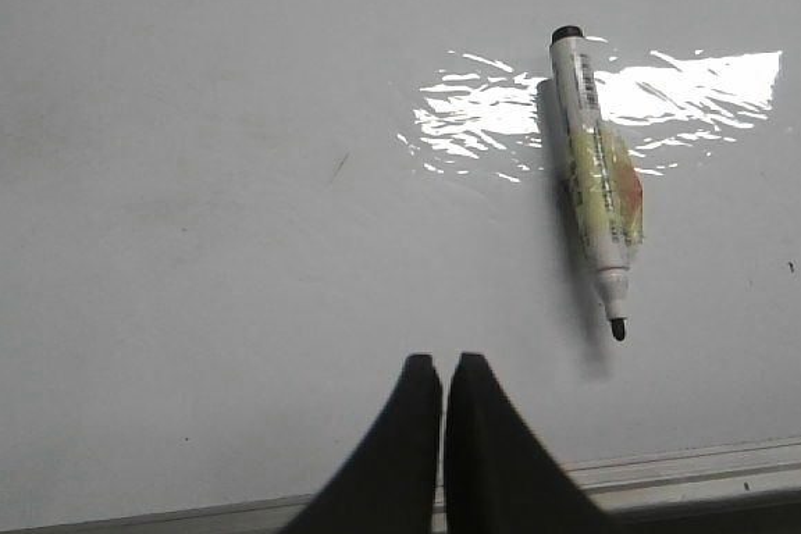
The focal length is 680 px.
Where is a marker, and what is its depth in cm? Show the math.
Location: (605, 188)
Endpoints: (559, 28), (628, 276)
Span in pixels = √((628 - 559)² + (276 - 28)²) = 257 px
Physical span ≈ 10.7 cm
Depth = focal length × physical span / span in pixels = 680 × 10.7 / 257 = 28.3 cm
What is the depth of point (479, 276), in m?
0.271
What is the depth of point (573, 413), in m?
0.255
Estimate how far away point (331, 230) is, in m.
0.276
